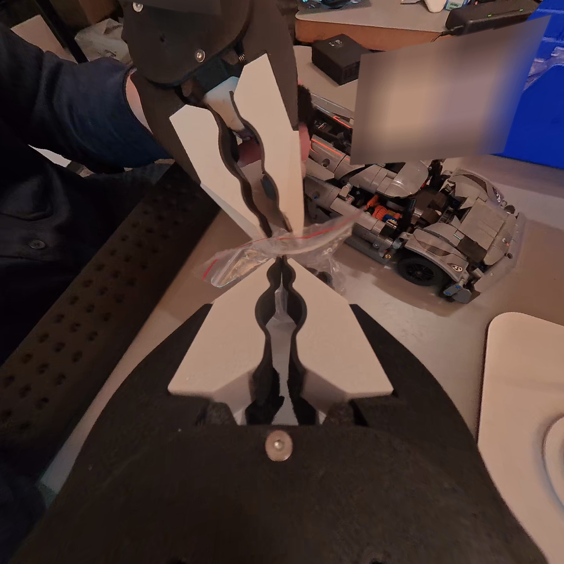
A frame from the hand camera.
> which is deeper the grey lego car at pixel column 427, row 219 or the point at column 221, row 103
The grey lego car at pixel column 427, row 219
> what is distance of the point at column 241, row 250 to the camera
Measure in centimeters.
14.3 cm
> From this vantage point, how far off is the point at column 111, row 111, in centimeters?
27.3 cm
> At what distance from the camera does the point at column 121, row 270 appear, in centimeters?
26.3 cm
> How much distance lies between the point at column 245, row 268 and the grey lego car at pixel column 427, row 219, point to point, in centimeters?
19.5 cm
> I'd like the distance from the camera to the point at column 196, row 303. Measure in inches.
10.4 in
